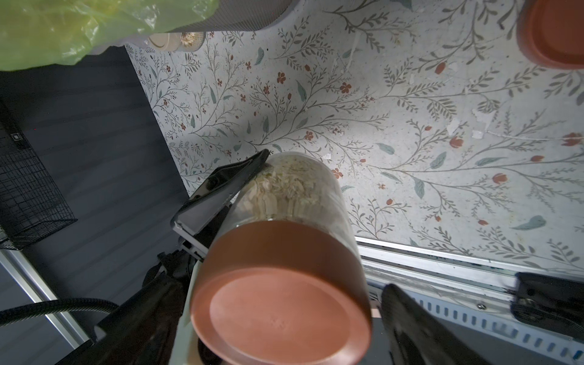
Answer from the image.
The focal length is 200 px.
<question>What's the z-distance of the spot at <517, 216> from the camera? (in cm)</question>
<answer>23.5 cm.</answer>
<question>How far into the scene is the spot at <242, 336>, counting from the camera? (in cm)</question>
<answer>9.2 cm.</answer>
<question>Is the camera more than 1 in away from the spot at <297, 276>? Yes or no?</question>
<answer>Yes.</answer>
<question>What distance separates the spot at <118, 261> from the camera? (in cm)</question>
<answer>59.3 cm.</answer>
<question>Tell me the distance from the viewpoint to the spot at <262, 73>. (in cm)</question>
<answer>34.2 cm.</answer>
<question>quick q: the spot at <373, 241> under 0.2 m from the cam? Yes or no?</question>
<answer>No.</answer>
